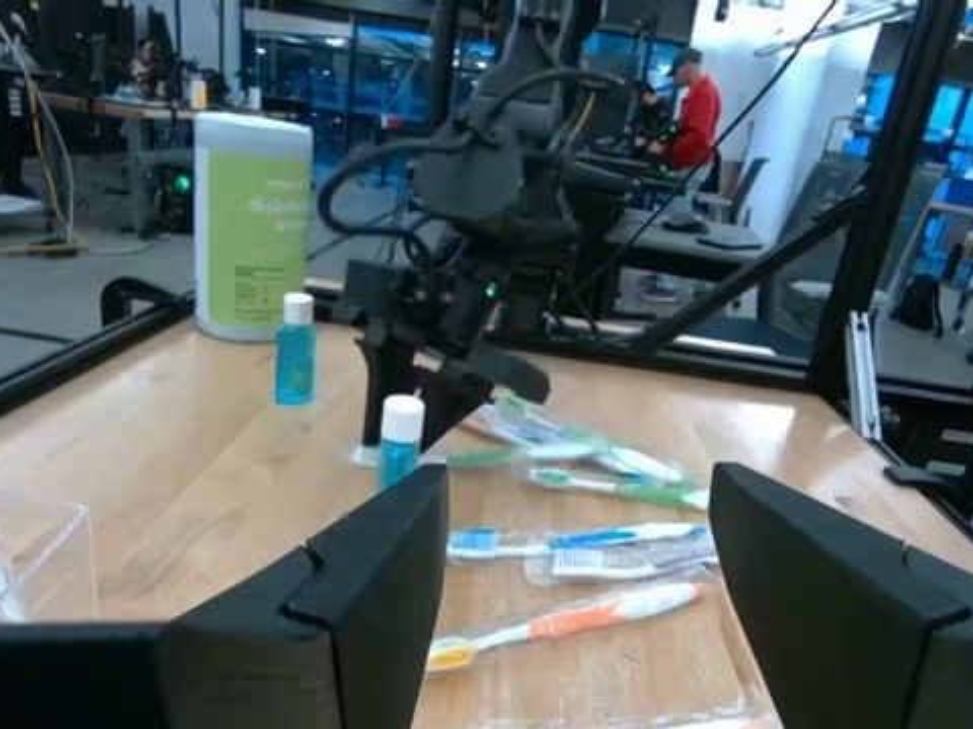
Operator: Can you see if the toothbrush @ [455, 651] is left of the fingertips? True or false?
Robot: true
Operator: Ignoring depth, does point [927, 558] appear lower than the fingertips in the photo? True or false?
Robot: true
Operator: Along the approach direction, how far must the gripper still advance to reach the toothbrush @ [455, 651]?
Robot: approx. 15.2 cm
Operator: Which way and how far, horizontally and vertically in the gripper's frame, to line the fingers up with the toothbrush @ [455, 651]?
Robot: 4.0 cm to the left / 17.8 cm down
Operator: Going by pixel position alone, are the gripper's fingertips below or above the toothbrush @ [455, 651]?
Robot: above
